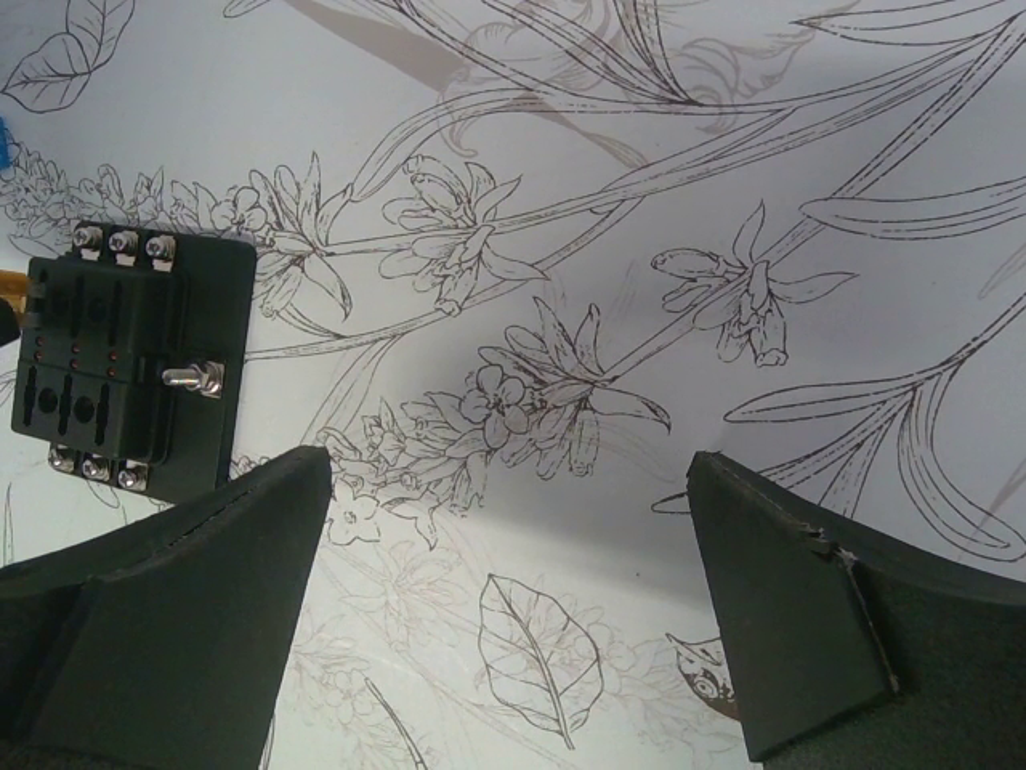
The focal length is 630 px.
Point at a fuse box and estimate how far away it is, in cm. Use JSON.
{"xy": [129, 361], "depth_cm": 18.5}
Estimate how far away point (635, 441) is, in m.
0.164
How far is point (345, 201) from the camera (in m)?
0.186
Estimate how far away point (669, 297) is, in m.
0.160
